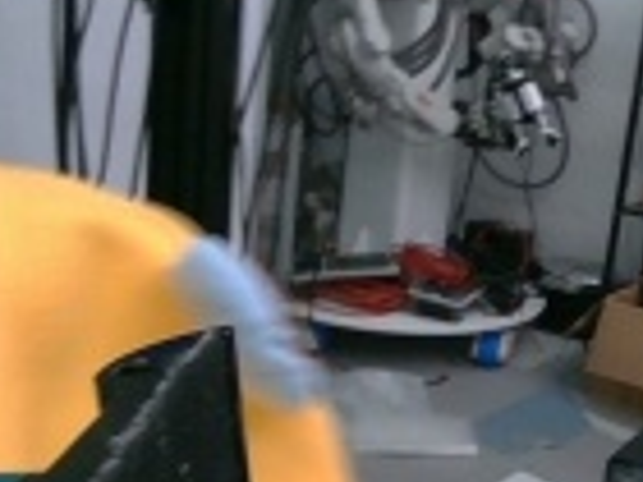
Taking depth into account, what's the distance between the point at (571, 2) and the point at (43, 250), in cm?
325.5 cm
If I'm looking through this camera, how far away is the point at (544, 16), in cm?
314.6 cm
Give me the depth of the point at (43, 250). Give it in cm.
22.2 cm
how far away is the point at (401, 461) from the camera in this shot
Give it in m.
2.211 m
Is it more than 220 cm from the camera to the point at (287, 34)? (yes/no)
yes
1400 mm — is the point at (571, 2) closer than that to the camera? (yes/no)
no
